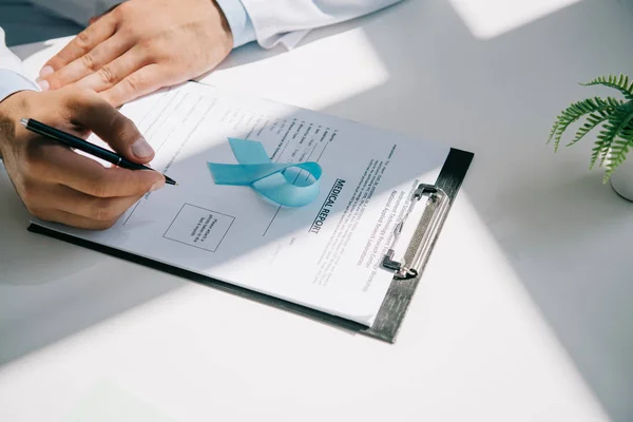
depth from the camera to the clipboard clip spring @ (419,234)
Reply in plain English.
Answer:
The clipboard clip spring @ (419,234) has a depth from the camera of 80.5 cm.
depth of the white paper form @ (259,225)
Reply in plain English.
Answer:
The white paper form @ (259,225) has a depth from the camera of 82.2 cm.
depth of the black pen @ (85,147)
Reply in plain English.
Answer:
The black pen @ (85,147) has a depth from the camera of 81.1 cm.
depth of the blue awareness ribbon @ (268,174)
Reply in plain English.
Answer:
The blue awareness ribbon @ (268,174) has a depth from the camera of 83.8 cm.
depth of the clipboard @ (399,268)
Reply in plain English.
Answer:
The clipboard @ (399,268) has a depth from the camera of 78.6 cm.
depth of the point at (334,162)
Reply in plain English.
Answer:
The point at (334,162) has a depth from the camera of 86.2 cm.
